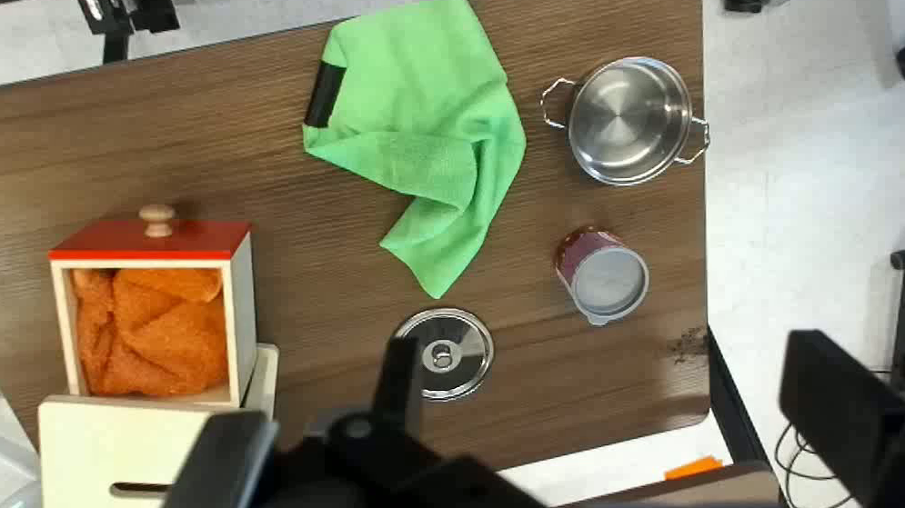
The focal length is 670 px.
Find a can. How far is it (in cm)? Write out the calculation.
Pixel: (605, 271)
Edges: (575, 230), (630, 313)
Size in pixels = √((630 - 575)² + (313 - 230)²) = 100 px
True size ≈ 8.6 cm
Distance = focal length · true size / size in pixels = 670 · 8.6 / 100 = 57.6 cm
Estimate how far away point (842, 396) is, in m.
0.14
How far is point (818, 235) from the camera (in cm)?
138.4
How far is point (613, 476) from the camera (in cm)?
155.7
